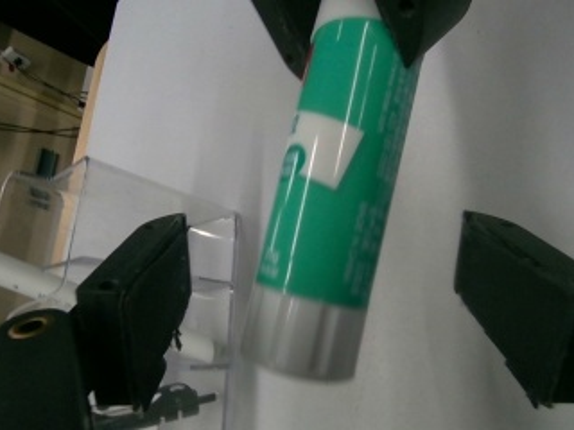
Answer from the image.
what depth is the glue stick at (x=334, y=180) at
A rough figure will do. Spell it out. seven centimetres
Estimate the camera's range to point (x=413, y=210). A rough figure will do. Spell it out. fifteen centimetres
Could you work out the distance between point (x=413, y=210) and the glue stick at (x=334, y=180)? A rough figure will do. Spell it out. nine centimetres
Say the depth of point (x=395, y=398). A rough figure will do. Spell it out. fourteen centimetres
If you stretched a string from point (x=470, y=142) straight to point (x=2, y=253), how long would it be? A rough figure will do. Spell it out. twenty centimetres
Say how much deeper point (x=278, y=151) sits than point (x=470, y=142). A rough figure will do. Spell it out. seven centimetres
